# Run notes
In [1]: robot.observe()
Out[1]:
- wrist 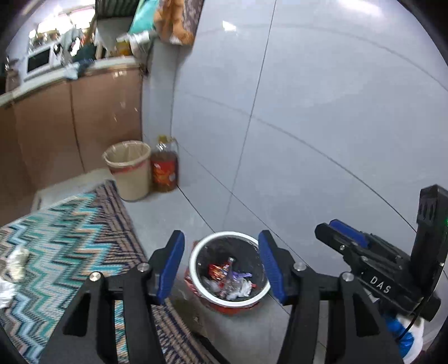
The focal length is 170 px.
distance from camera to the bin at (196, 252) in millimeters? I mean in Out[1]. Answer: 474 mm.
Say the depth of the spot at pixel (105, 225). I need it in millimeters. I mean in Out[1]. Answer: 251 mm.
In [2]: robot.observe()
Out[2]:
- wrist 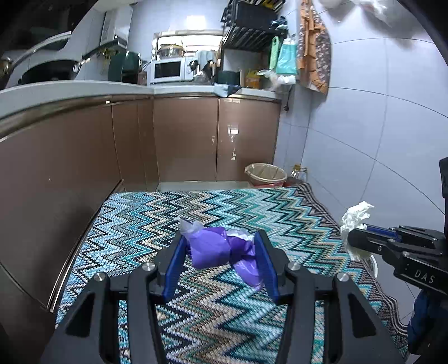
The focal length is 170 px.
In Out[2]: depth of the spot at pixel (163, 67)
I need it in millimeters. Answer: 1276 mm.
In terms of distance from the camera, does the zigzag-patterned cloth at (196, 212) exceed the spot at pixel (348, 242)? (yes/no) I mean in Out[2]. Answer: Yes.
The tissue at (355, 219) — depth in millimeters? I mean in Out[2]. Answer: 135 mm.
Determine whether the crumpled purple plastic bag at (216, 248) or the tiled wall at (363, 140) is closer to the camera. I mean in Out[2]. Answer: The crumpled purple plastic bag.
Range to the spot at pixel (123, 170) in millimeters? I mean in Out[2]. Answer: 637 mm.
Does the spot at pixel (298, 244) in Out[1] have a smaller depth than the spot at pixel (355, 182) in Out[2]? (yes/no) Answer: Yes.
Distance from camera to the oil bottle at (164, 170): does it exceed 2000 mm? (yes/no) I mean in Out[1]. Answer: No.
